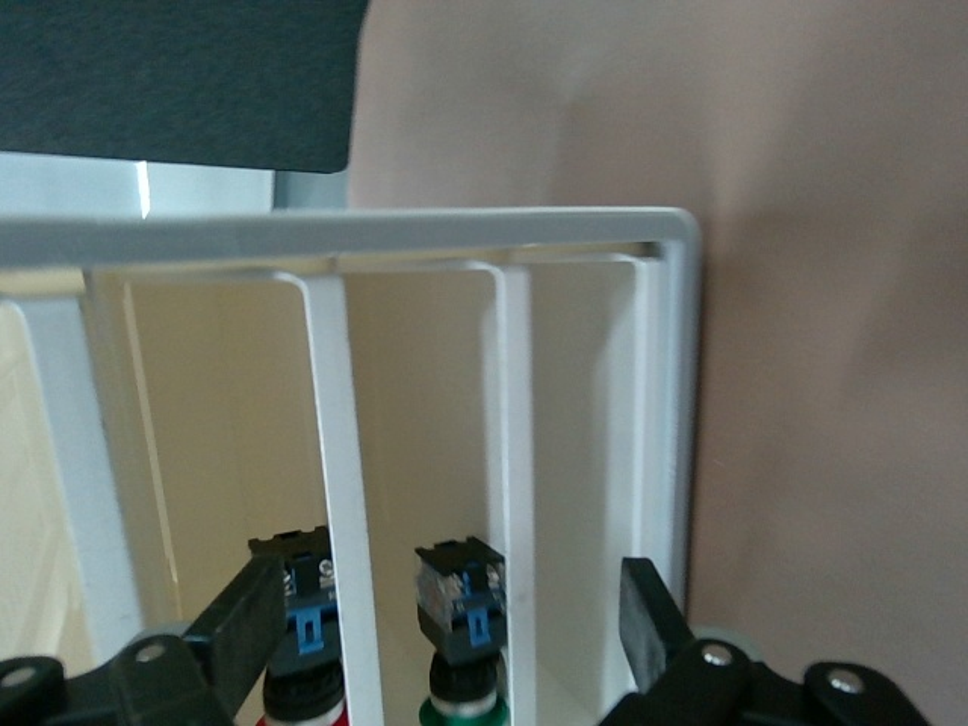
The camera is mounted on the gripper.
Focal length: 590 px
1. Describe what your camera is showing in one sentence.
Two black gripper fingers are over a white bin split into narrow compartments, two of which hold push-button switches with black and blue bodies, one with a red end and one with a green end.
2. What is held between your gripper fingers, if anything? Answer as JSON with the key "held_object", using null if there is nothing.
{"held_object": null}
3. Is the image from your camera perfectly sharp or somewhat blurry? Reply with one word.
Blurry
4. How far forward, along the gripper's axis, is the green-capped button near [457, 607] from the tips of the jaws (inches)?
2.6
5. Is the gripper's aim off the green-capped button near [457, 607] by no more than 1in?
no
